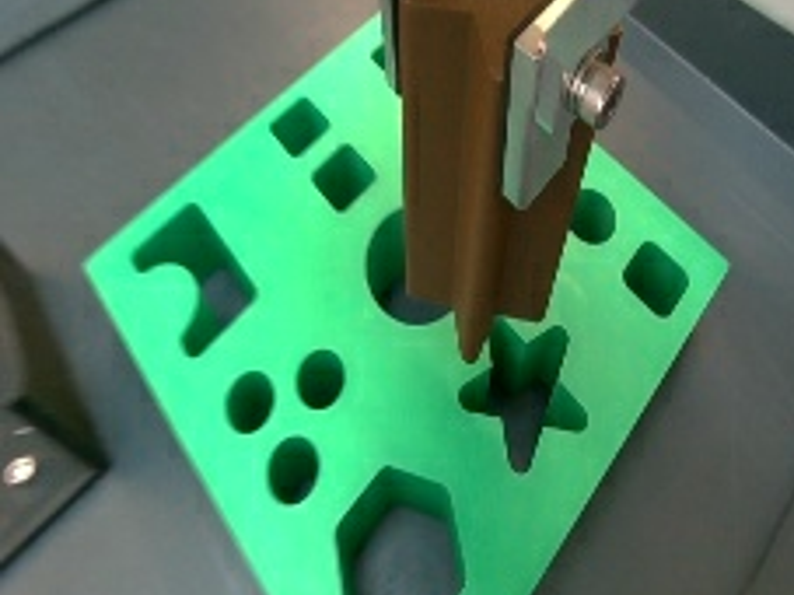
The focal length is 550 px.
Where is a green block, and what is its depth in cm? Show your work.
Location: (306, 390)
Opposite edges: (142, 215), (590, 495)
Span in the image = √((590 - 142)² + (495 - 215)²) = 528 px
Actual span ≈ 24.6 cm
Depth = focal length · actual span / span in the image = 550 · 24.6 / 528 = 25.6 cm
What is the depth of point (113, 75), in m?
0.401
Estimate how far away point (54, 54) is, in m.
0.409
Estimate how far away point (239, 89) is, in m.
0.394
